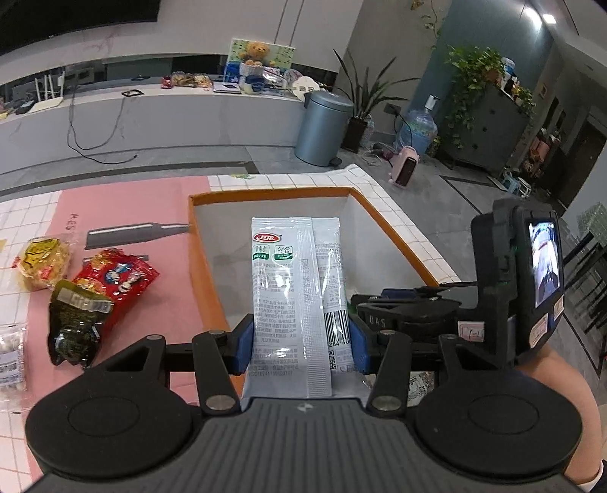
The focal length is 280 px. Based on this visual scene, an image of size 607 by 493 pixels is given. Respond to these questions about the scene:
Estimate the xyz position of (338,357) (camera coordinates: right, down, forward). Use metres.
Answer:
(0.017, 0.051, 0.132)

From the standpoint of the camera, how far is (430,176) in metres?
1.964

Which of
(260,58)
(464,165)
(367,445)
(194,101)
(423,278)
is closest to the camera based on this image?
(367,445)

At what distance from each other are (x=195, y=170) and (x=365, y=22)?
1.452 meters

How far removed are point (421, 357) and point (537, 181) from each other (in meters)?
4.968

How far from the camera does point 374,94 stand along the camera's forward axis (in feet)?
5.470

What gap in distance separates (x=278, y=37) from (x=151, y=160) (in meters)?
1.013

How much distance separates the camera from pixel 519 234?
4.28 inches

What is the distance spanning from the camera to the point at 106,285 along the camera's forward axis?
0.846 ft

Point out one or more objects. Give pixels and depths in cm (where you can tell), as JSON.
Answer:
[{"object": "orange-rimmed box", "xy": [197, 266]}, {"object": "silver sachet", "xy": [292, 288], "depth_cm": 14.7}, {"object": "clear packet", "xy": [11, 357]}, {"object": "dark green bag", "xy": [76, 322], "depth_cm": 21.0}, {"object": "pink mat", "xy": [125, 205], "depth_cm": 38.4}, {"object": "red bag", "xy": [118, 277], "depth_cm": 26.8}]

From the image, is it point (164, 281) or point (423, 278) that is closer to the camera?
point (423, 278)

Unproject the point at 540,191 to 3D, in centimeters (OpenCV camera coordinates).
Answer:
(375.6, -100.1, 326.6)

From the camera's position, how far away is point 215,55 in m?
1.313

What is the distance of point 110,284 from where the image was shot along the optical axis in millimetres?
260

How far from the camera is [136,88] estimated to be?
1110 mm

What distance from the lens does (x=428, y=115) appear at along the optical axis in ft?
6.301

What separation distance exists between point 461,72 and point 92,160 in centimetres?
275.6

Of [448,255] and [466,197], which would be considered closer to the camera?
[448,255]
